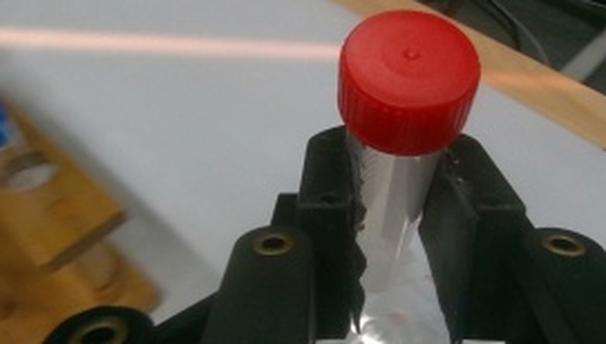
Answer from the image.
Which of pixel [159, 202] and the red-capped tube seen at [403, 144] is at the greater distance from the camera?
pixel [159, 202]
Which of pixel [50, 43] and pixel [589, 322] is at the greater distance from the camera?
pixel [50, 43]
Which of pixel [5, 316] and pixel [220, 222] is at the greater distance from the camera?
pixel [220, 222]
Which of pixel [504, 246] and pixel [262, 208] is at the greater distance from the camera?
pixel [262, 208]
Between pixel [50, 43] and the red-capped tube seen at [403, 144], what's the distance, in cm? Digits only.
42.6
